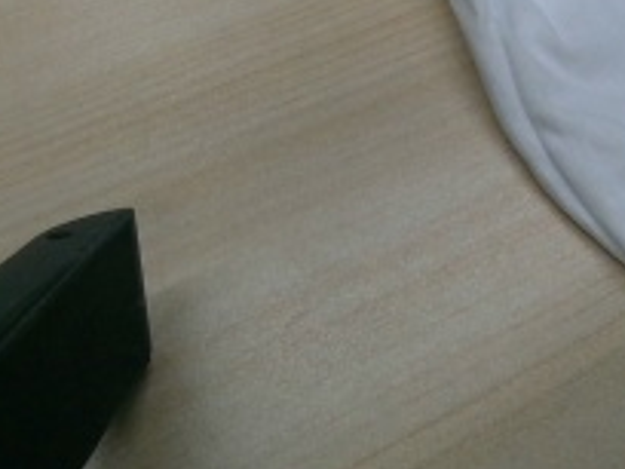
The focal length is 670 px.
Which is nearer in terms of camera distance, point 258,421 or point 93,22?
point 258,421

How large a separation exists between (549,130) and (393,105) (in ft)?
0.09

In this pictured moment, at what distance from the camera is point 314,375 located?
0.10 metres

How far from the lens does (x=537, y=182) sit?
4.43 inches

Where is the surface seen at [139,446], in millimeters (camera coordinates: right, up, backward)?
(-24, -29, -98)

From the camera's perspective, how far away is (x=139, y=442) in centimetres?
9.9

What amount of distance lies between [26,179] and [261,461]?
6.3cm

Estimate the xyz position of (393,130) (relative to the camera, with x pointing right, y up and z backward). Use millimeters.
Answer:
(15, 19, -119)

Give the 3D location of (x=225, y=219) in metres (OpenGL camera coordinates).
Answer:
(-0.014, 0.003, -0.113)

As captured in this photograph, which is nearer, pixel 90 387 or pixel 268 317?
pixel 90 387

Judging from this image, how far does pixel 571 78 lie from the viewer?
0.12 m

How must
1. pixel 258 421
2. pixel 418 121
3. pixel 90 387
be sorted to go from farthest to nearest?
pixel 418 121
pixel 258 421
pixel 90 387

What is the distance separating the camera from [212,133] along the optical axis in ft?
0.40

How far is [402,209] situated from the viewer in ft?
0.37

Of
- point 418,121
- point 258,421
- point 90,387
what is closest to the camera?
point 90,387

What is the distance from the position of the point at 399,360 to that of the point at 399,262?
0.053 ft

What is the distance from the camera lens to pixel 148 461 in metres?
0.10

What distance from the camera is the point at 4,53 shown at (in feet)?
0.43

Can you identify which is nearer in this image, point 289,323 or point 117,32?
point 289,323

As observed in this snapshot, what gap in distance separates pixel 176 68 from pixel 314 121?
0.03 metres

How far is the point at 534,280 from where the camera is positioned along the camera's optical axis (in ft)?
0.34

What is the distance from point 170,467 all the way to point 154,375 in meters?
0.01
